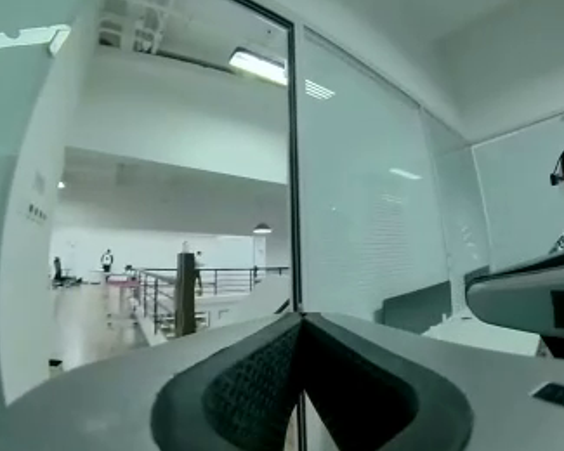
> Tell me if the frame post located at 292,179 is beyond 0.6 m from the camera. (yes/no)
Yes
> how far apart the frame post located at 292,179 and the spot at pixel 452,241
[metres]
1.44
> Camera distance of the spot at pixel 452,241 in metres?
1.70
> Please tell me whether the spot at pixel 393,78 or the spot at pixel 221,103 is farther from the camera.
spot at pixel 221,103
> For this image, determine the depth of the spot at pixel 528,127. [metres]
1.93
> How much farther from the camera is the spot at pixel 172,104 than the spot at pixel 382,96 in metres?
0.94
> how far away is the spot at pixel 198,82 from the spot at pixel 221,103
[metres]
0.34
